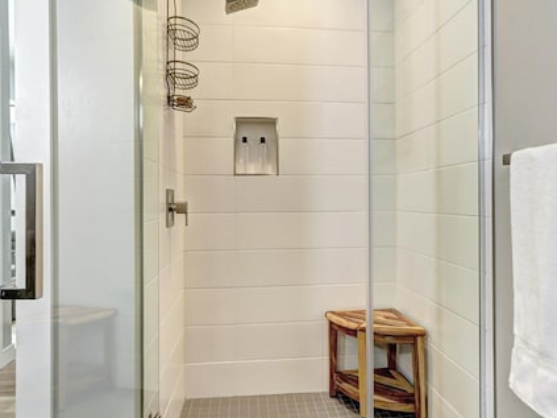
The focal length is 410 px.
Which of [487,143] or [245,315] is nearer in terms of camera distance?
[487,143]

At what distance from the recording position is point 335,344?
2212 mm

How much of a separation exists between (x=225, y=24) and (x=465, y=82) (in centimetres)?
139

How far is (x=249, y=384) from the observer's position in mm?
2309

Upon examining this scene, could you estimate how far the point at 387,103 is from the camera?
1.46m

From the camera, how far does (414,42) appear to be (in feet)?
4.82

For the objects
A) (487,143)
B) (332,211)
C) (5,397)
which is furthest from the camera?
(332,211)

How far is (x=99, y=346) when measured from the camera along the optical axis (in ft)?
3.68

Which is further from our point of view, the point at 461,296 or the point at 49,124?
the point at 461,296

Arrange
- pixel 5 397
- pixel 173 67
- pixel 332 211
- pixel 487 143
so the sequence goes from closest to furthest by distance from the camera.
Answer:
pixel 5 397 < pixel 487 143 < pixel 173 67 < pixel 332 211

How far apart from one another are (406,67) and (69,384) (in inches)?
55.6

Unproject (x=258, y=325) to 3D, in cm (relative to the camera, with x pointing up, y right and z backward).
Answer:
(-64, -10, -234)

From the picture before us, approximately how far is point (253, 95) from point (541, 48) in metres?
1.46

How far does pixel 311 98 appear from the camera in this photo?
232cm

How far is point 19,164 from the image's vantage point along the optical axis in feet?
2.79

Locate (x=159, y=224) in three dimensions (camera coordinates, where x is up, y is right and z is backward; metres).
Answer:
(-0.06, -0.44, -1.58)

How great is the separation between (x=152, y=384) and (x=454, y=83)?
1480 millimetres

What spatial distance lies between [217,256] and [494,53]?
1642 millimetres

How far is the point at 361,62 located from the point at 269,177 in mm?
846

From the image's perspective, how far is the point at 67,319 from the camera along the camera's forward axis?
3.45 ft

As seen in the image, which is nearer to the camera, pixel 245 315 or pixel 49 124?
pixel 49 124

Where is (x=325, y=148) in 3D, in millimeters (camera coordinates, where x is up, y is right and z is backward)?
(348, 274, -2336)

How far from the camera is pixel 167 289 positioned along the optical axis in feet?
5.92
